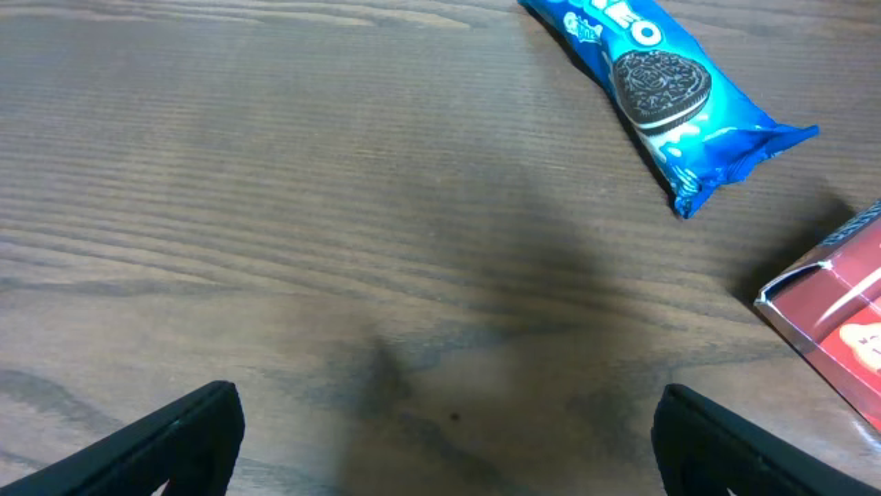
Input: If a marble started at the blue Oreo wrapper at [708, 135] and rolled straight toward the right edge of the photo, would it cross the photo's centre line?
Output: no
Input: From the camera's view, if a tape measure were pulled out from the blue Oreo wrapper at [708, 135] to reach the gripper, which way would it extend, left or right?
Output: left
